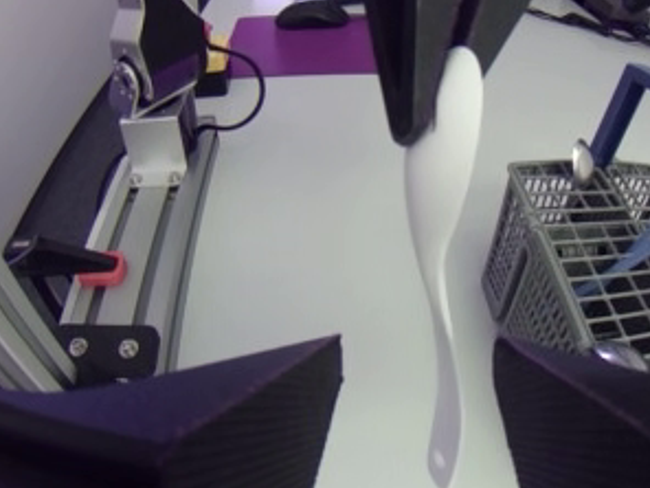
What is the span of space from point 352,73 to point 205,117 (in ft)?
0.796

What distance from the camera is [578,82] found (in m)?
0.672

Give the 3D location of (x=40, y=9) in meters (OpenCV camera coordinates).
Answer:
(-1.142, -0.849, 1.543)

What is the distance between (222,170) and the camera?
521mm

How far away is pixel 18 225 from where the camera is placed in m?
1.563

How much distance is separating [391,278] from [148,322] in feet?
0.649

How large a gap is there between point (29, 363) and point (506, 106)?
0.608 meters

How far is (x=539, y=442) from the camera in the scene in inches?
3.36

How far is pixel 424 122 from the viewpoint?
9.1 cm

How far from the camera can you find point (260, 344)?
37.0 cm

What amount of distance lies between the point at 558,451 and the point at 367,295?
1.066 feet

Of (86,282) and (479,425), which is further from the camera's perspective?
(86,282)

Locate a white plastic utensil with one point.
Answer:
[442, 264]

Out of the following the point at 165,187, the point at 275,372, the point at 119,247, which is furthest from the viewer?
the point at 165,187

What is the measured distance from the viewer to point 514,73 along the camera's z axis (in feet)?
2.238

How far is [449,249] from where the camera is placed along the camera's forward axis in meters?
0.432

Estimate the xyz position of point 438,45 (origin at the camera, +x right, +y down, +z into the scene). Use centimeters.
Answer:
(2.1, -3.8, 8.8)

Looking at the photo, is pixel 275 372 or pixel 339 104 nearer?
pixel 275 372
